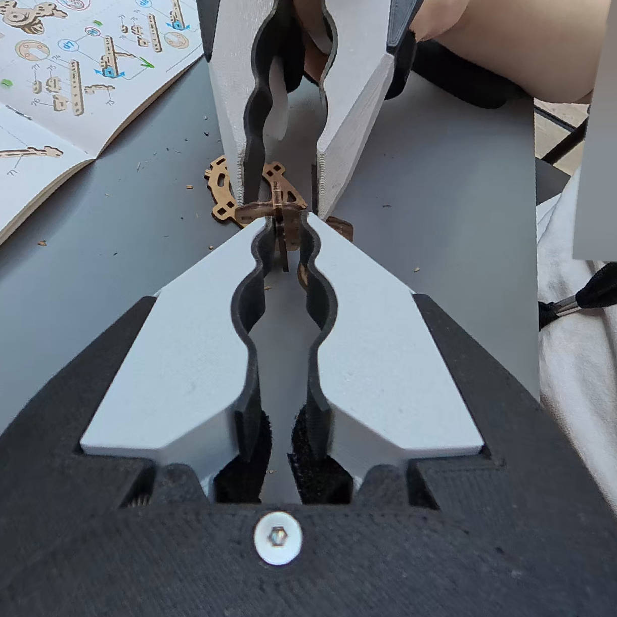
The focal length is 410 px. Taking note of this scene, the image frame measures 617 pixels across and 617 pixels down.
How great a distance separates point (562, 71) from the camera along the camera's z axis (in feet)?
1.026

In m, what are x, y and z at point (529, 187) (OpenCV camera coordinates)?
(0.169, -0.096, 0.310)

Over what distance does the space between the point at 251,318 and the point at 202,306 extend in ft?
0.057

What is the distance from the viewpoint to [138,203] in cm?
18.9

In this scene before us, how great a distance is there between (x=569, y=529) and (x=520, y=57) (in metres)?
0.359

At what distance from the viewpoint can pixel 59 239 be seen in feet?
0.558

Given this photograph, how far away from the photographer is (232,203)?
0.671 feet

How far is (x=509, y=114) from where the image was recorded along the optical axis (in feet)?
1.105

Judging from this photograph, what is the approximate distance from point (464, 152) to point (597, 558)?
0.293m

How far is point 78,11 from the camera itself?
0.677 feet

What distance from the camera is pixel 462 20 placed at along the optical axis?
0.272 metres

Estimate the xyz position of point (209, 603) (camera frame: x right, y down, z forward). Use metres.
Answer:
(-0.011, 0.032, 0.050)

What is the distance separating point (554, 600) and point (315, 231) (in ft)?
0.297

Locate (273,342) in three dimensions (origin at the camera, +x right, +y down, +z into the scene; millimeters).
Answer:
(-17, 14, 193)

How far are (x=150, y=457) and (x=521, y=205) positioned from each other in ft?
1.023

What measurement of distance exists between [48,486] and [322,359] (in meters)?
0.048

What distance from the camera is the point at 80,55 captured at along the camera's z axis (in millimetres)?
195

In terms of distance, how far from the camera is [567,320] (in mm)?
265
